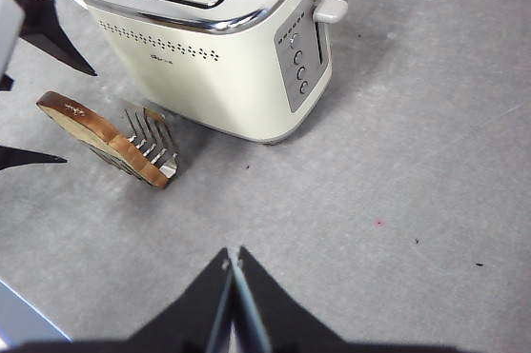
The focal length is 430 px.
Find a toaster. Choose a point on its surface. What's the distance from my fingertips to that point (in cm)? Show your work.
Where the fingertips would meet: pixel (237, 278), depth ≈ 12.3 cm
Toaster: pixel (216, 31), depth ≈ 36.8 cm
Forward = object depth − fingertip depth = 36.8 − 12.3 = 24.5 cm
Right of the fingertips ≈ -1.5 cm
Down from the fingertips ≈ -15.3 cm
Straight-line distance = √(forward² + right² + down²) = √(24.5² + (-1.5)² + (-15.3)²) = 28.9 cm
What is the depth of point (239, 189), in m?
0.483
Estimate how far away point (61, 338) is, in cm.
44.4
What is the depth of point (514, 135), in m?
0.428
